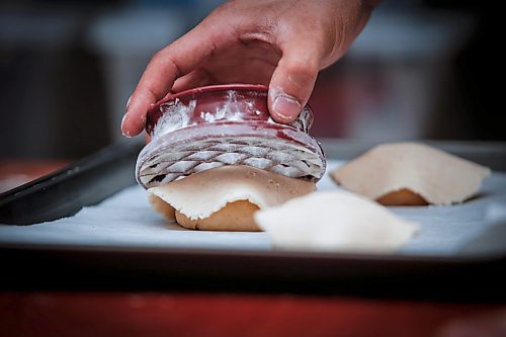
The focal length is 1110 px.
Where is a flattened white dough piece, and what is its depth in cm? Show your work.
Pixel: (229, 190)
Edge pixels: (150, 192), (314, 184)
Span in the image = √((314 − 150)² + (192 − 184)²) = 164 px
Actual span ≈ 8.1 cm
Distance = focal length × actual span ÷ span in the image = 1110 × 8.1 ÷ 164 = 54.8 cm
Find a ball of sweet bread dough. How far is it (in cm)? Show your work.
Pixel: (224, 219)
Edge pixels: (178, 223), (258, 208)
Span in the image = √((258 − 178)² + (223 − 208)²) = 81 px
Actual span ≈ 4.0 cm
Distance = focal length × actual span ÷ span in the image = 1110 × 4.0 ÷ 81 = 54.8 cm
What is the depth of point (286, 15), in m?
0.599
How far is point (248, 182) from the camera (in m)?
0.546
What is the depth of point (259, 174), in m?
0.555
